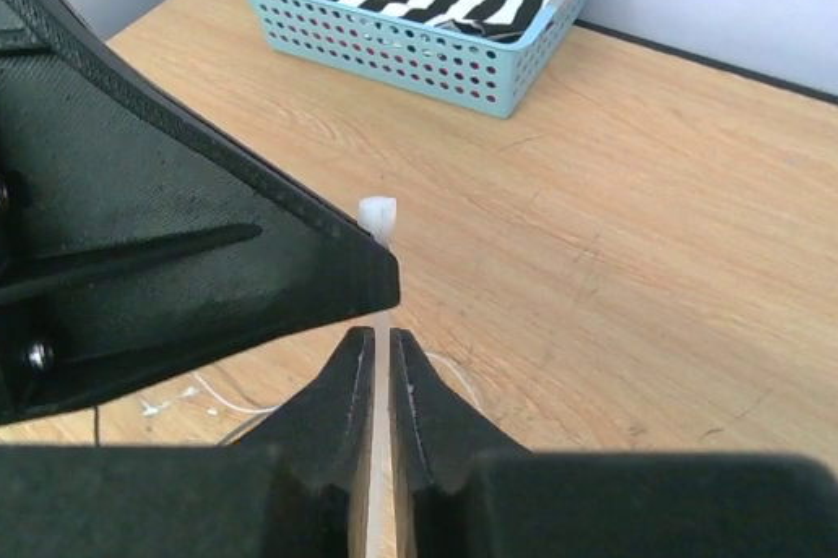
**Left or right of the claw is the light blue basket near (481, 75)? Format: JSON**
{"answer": "right"}

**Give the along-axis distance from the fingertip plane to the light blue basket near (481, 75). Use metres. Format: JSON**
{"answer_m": 0.376}

